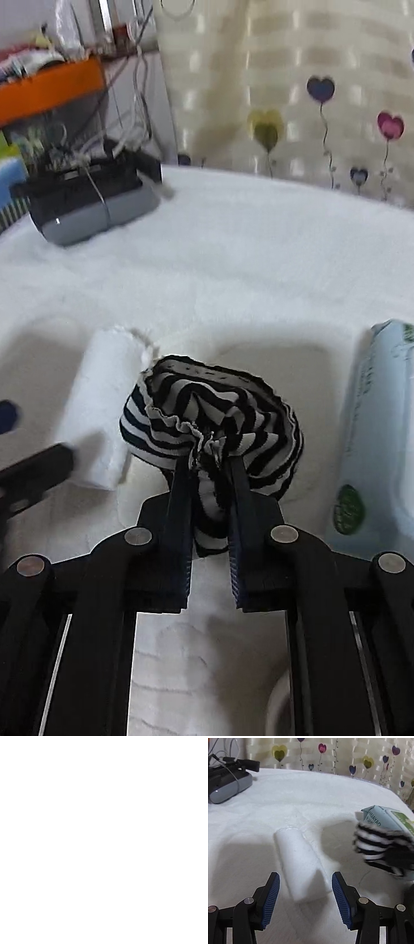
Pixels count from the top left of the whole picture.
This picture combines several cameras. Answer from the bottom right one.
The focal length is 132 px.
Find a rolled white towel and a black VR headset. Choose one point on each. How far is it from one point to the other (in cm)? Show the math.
Rolled white towel: at (301, 865), depth ≈ 15.2 cm
Black VR headset: at (224, 781), depth ≈ 22.0 cm
Gap across the image ≈ 22.6 cm
Depth gap = 22.0 - 15.2 = 6.8 cm
Total distance = √(gap across the image² + depth gap²) = √(22.6² + 6.8²) = 23.6 cm
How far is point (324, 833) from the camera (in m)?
0.223
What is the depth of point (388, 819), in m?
0.193
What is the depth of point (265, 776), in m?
0.343
